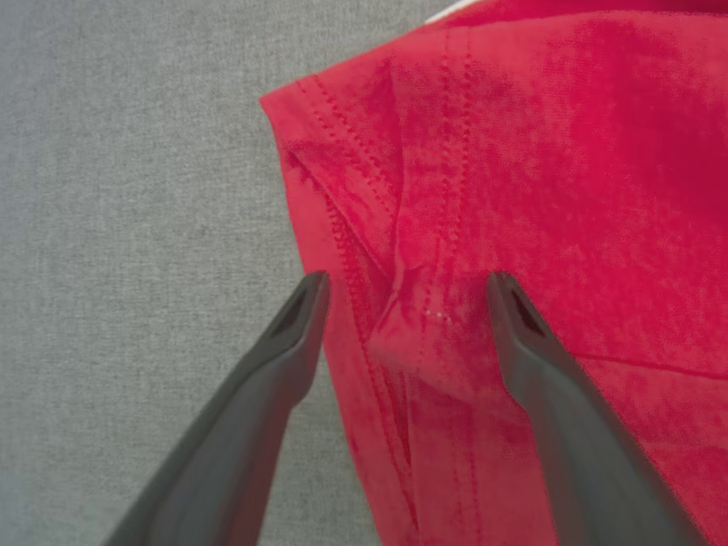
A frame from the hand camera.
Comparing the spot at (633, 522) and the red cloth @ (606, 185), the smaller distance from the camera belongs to the spot at (633, 522).
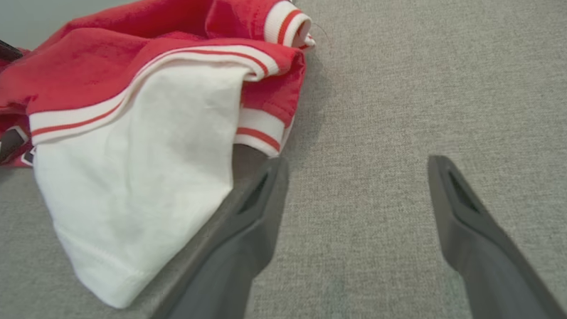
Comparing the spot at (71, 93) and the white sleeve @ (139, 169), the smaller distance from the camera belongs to the white sleeve @ (139, 169).
